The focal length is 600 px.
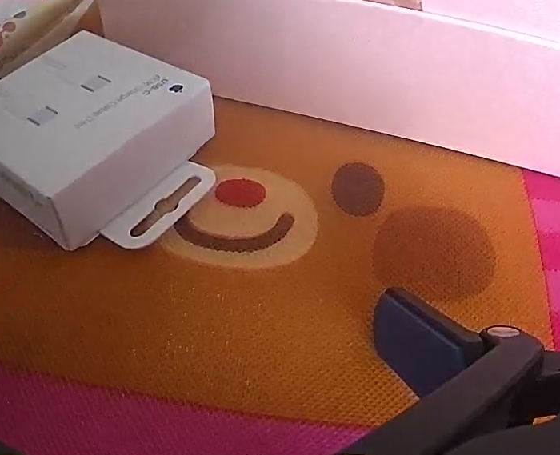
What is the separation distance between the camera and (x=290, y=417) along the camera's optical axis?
143mm

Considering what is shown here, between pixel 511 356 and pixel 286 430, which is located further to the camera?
pixel 286 430

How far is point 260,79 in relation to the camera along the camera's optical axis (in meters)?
0.21

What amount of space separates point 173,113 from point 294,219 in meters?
0.05

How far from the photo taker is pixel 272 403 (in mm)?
145

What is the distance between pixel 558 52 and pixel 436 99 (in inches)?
1.78

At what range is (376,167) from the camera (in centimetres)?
20.0

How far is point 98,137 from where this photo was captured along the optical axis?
17.0 centimetres

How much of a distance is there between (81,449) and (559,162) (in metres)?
0.17

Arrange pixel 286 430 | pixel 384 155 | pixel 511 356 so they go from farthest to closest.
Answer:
pixel 384 155, pixel 286 430, pixel 511 356

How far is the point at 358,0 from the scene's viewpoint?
174 millimetres

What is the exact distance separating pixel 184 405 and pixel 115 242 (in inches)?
2.27

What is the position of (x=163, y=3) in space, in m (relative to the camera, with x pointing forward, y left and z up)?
(0.197, 0.040, 0.079)

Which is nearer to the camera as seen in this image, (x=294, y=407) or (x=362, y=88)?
(x=294, y=407)

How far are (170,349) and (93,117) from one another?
7.6 centimetres

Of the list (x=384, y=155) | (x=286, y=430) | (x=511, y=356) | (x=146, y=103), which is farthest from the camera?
(x=384, y=155)

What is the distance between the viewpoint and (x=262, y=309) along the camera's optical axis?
163mm

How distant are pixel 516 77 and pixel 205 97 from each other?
0.10 m

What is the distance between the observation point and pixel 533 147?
19.2 cm

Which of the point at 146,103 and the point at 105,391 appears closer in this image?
the point at 105,391

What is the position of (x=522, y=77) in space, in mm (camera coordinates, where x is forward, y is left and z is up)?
(174, -78, 44)

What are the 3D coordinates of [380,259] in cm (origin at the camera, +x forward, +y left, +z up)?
(17.6, -3.0, -1.0)

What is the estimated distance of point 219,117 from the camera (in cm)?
21.5
